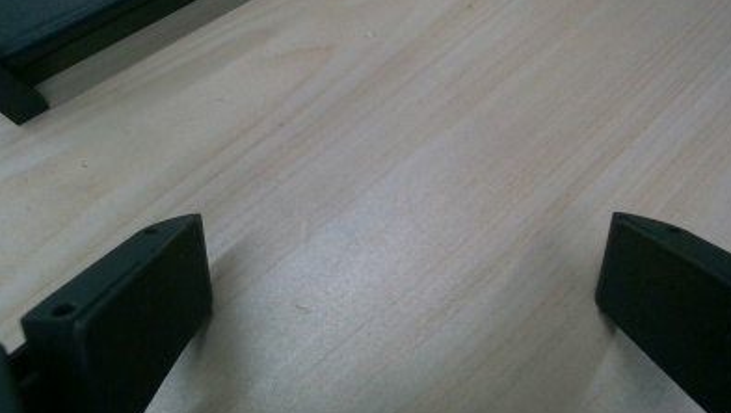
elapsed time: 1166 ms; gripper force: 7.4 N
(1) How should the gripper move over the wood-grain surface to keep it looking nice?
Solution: Gently, without scraping it.
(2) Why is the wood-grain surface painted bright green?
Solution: It isn't green; it's pale beige.
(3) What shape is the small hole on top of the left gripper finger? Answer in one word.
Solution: Round
(4) Would you say the spot at (25,41) sits under 0.12 metres away from the camera?
Solution: nope
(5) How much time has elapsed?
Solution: 1166 ms
